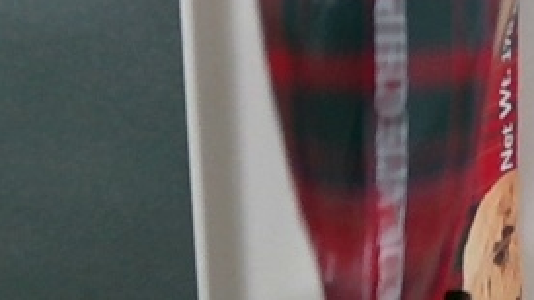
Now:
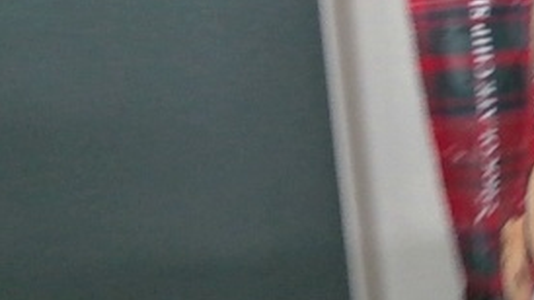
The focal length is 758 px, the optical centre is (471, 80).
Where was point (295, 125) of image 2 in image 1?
[131, 102]
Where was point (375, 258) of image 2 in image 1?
out of view
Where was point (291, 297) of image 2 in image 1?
out of view
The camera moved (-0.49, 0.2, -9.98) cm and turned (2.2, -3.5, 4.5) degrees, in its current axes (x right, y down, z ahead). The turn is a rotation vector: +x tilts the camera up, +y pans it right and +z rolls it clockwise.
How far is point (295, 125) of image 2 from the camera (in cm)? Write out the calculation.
Same point in image 1: (131, 102)
Lens distortion: small
Without the rotation = (131, 102) rotated by (-2.2, 3.5, -4.5) degrees = (188, 154)
Parallax in x = 188 - 295 = -107 px
Pixels from centre = 188 - 471 = -283 px
Depth = (focal length * move right - pixels from centre * move ahead) / parallax = (758 * (-0.49) - (-283) * (-9.98)) / (-107) = (-371.42 - 2824.34) / (-107) = -3195.76 / (-107) = 29.9 cm
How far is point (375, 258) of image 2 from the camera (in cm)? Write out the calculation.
Same point in image 1: out of view, so can't triangulate
Estimated depth ~ 30.4 cm
